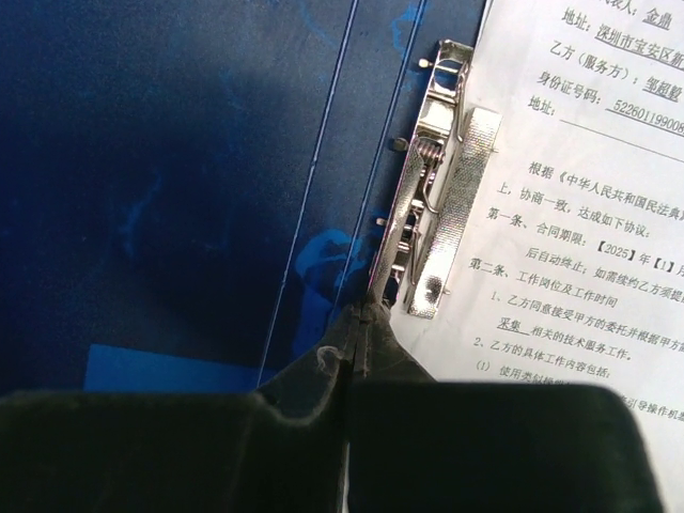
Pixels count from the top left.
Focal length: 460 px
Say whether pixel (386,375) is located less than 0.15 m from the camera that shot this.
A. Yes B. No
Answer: A
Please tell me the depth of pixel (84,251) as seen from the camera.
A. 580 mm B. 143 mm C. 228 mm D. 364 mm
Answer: B
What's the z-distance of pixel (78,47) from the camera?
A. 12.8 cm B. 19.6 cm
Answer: A
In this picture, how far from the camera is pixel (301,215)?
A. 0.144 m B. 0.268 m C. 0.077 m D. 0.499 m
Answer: A
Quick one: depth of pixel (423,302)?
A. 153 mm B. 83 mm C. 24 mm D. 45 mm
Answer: A
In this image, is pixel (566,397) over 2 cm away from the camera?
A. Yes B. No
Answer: A
